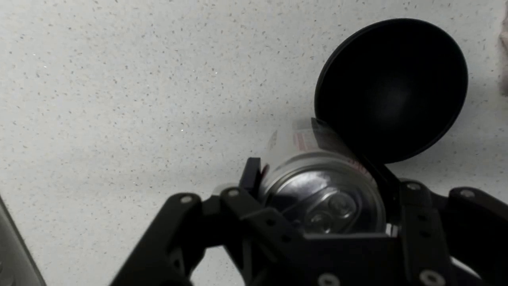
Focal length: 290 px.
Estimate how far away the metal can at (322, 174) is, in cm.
13.7
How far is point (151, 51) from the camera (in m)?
0.290
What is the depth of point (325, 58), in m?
0.288
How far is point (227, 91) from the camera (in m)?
0.303
